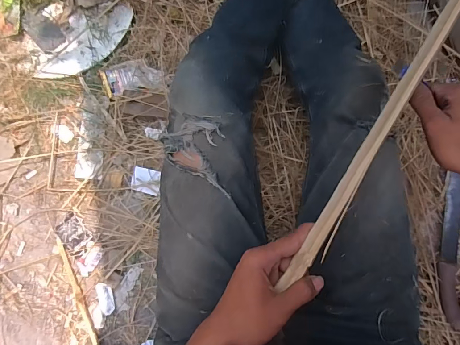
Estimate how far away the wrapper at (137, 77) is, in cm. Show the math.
Endpoints: (103, 84), (163, 73)
Real span ≈ 14.0 cm
Span in pixels = √((163 − 103)² + (84 − 73)²) = 61 px
Focal length ≈ 340 px
Distance from the camera = focal length × real span / span in pixels = 340 × 14.0 / 61 = 78.0 cm
